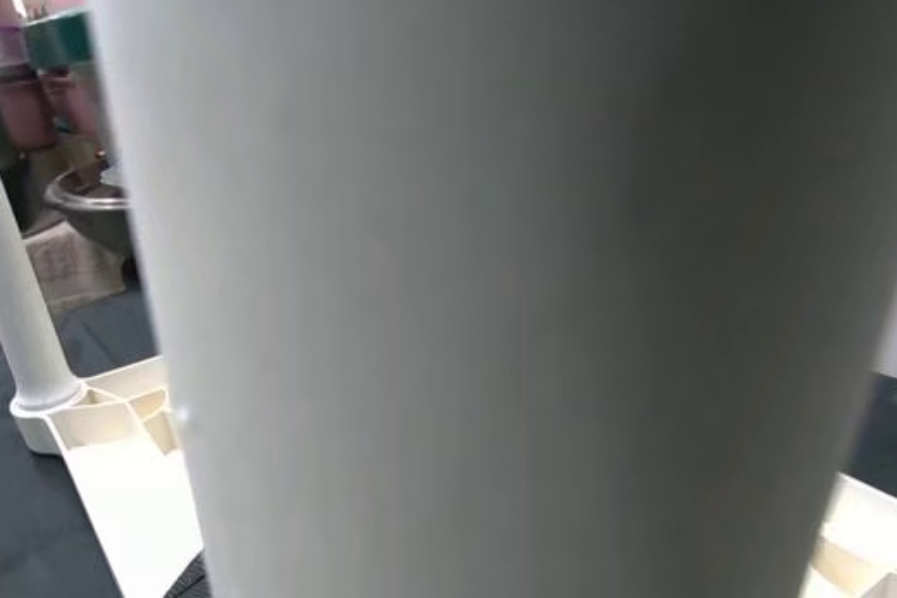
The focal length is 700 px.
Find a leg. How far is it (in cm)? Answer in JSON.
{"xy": [507, 345], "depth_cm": 4.5}
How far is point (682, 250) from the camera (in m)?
0.04
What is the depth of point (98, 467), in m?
0.43
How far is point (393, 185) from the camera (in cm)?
4.3
